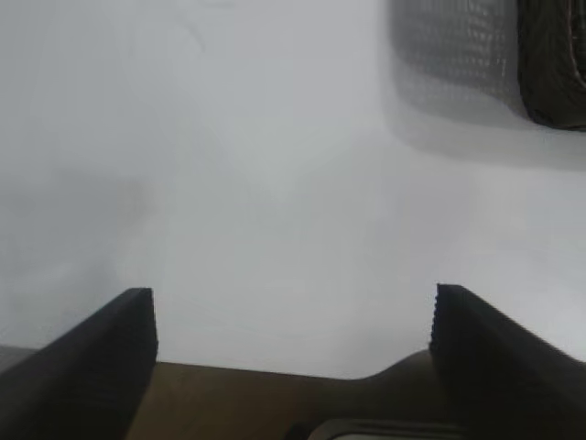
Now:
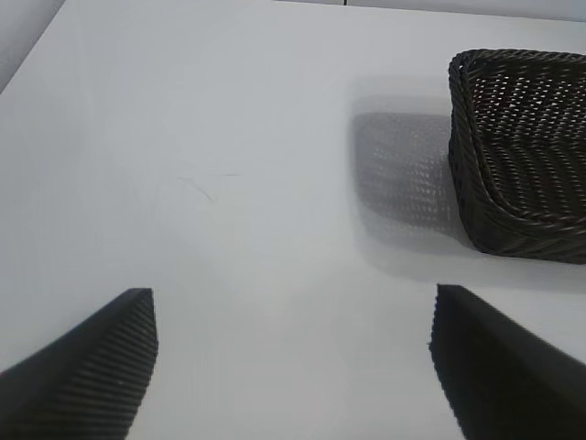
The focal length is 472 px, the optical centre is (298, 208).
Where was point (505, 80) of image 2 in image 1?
out of view
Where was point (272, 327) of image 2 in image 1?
[277, 213]
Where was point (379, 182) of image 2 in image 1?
[420, 21]
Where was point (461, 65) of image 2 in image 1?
out of view
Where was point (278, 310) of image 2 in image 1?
[285, 192]
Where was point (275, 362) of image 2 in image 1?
[279, 253]
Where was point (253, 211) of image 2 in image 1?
[255, 60]
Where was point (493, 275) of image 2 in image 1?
[545, 154]
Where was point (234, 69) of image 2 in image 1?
out of view
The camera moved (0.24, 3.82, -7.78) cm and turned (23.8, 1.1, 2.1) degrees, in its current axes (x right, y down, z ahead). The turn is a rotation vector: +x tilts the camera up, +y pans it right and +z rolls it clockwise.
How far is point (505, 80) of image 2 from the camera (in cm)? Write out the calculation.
In image 1: out of view, so can't triangulate
Depth by eye ~ 45.6 cm
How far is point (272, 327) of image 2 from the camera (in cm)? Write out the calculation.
In image 1: (277, 213)
Lens distortion: small
Corrected for the turn = (277, 213) rotated by (-23.8, -1.1, -2.1) degrees = (269, 423)
Shift in y = 423 - 327 = 96 px
Pixels from centre = 423 - 208 = 215 px
Depth = (focal length * move down - pixels from centre * move ahead) / shift = (472 * 3.82 - 215 * (-7.78)) / 96 = (1803.04 - (-1672.7)) / 96 = 3475.74 / 96 = 36.2 cm
